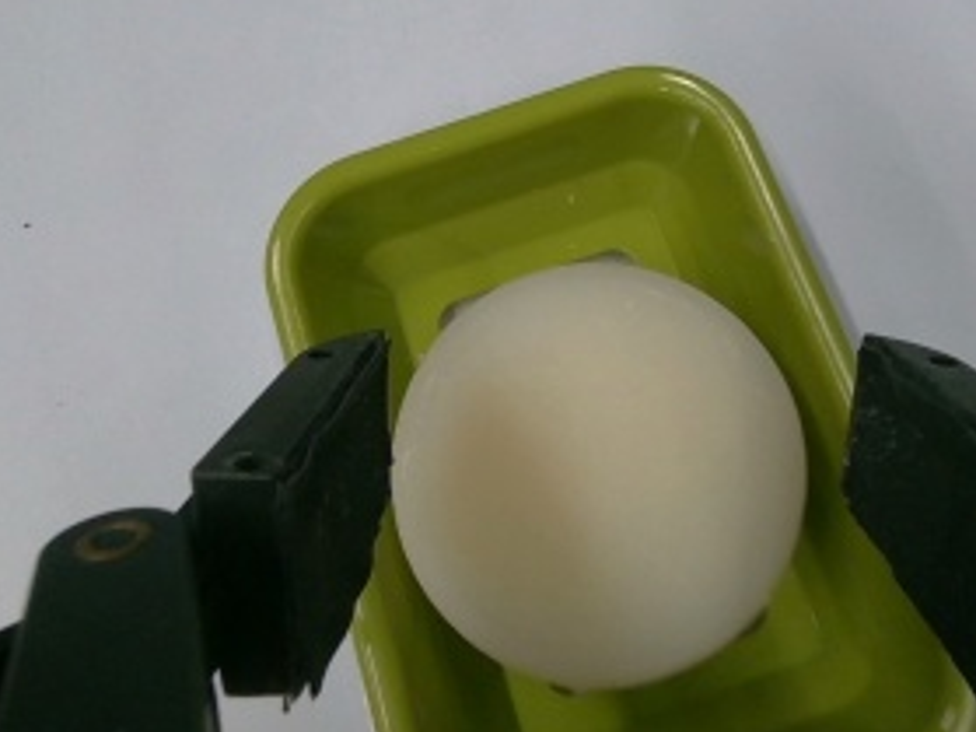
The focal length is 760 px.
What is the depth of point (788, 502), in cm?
11.3
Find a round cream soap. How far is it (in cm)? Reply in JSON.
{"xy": [599, 471], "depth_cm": 11.0}
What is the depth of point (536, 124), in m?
0.139
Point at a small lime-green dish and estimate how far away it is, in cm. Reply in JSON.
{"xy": [505, 201], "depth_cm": 15.4}
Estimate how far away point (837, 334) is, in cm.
12.6
